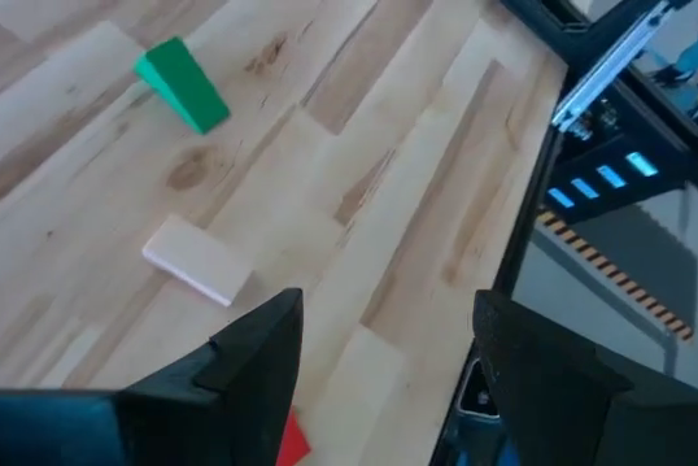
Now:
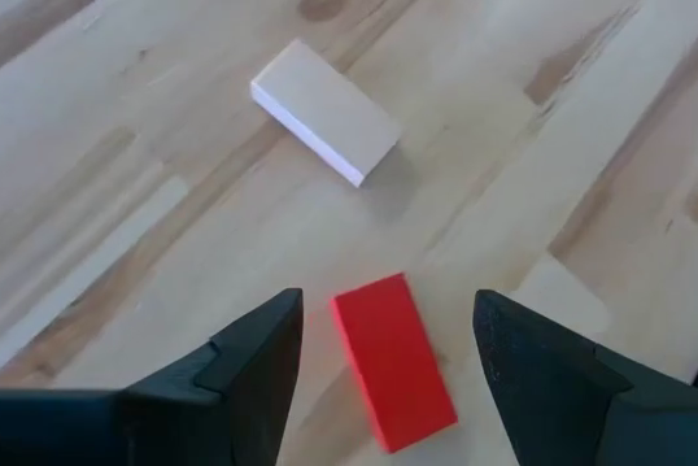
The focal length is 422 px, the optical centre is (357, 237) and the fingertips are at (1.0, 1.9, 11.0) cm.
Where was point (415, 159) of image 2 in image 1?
[264, 278]
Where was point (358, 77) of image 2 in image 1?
[216, 228]
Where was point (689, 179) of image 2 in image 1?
[441, 259]
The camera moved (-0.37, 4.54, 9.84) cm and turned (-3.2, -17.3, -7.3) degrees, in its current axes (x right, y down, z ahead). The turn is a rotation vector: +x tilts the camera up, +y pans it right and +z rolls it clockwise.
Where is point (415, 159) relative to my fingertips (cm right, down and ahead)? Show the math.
In image 1: (264, 278)
Lens distortion: small
Corrected for the turn = (264, 278) rotated by (3.2, 17.3, 7.3) degrees = (390, 250)
Disparity in y = 250 - 159 = 91 px
Pixels from centre = 250 - 237 = 13 px
Depth = (focal length * move down - pixels from centre * move ahead) / disparity = (422 * 4.54 - 13 * 9.84) / 91 = (1915.88 - 127.92) / 91 = 1787.96 / 91 = 19.6 cm
Right of the camera = (x - centre x) * depth / focal length = (415 - 357) * 19.6 / 422 = 2.7 cm
Down from the camera = (y - centre y) * depth / focal length = (159 - 237) * 19.6 / 422 = -3.6 cm
Offset = (right, down, depth) - fingertips = (2.7, -3.6, 19.6) - (1.0, 1.9, 11.0) = (1.7, -5.5, 8.6) cm
Would the fingertips close on that exact spot? no
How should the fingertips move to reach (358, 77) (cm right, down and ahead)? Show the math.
In image 1: (216, 228)
Lens distortion: small
Corrected for the turn = (216, 228) rotated by (3.2, 17.3, 7.3) degrees = (351, 196)
Disparity in y = 196 - 77 = 119 px
Pixels from centre = 196 - 237 = -41 px
Depth = (focal length * move down - pixels from centre * move ahead) / disparity = (422 * 4.54 - (-41) * 9.84) / 119 = (1915.88 - (-403.44)) / 119 = 2319.32 / 119 = 19.5 cm
Right of the camera = (x - centre x) * depth / focal length = (358 - 357) * 19.5 / 422 = 0.0 cm
Down from the camera = (y - centre y) * depth / focal length = (77 - 237) * 19.5 / 422 = -7.4 cm
Offset = (right, down, depth) - fingertips = (0.0, -7.4, 19.5) - (1.0, 1.9, 11.0) = (-1.0, -9.3, 8.5) cm
Would the fingertips close on that exact spot? no
